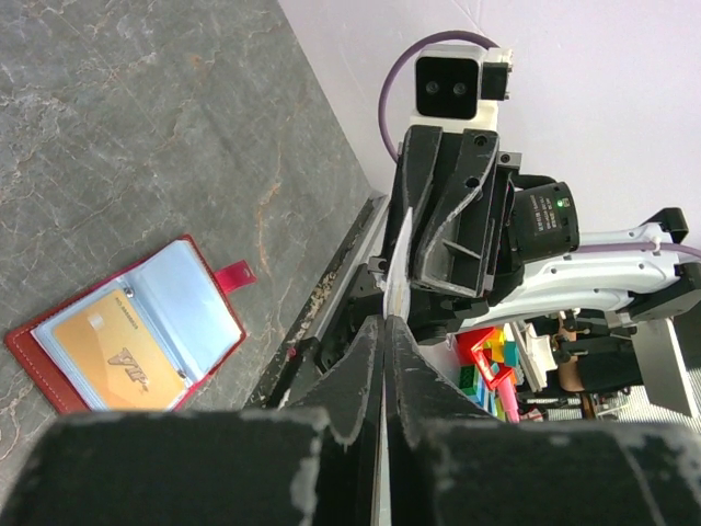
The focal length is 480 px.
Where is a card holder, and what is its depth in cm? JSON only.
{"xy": [159, 306], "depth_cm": 34.2}
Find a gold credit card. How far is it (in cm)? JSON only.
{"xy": [104, 336], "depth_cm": 30.0}
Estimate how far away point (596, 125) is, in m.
0.692
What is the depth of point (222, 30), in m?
0.522
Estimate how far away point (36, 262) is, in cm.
28.4
